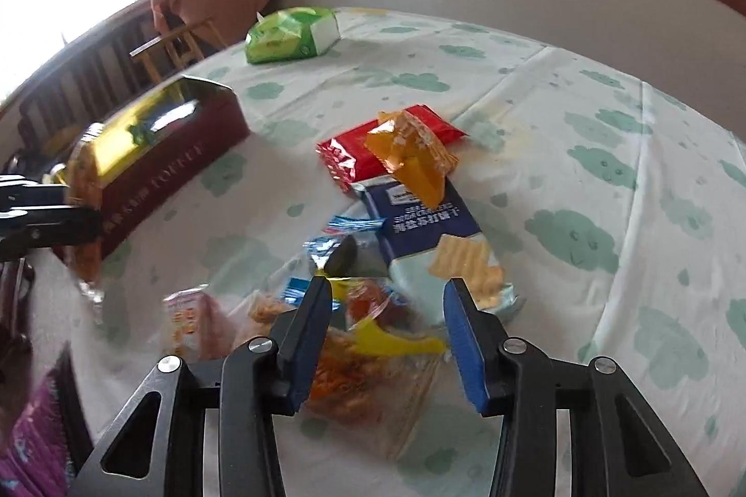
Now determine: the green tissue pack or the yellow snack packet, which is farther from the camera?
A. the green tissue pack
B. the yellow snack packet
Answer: A
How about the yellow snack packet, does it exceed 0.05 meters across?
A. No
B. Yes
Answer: A
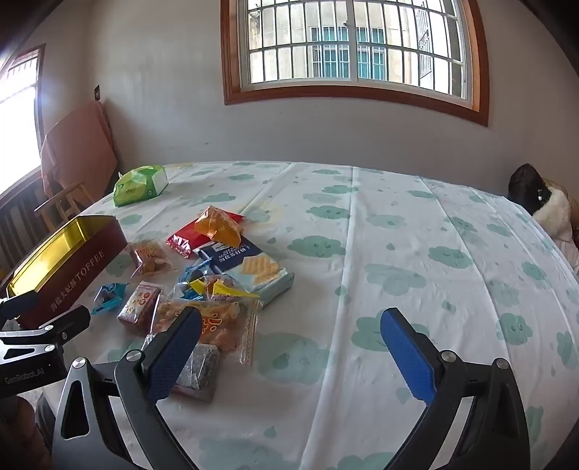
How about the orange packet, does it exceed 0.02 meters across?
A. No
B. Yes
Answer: B
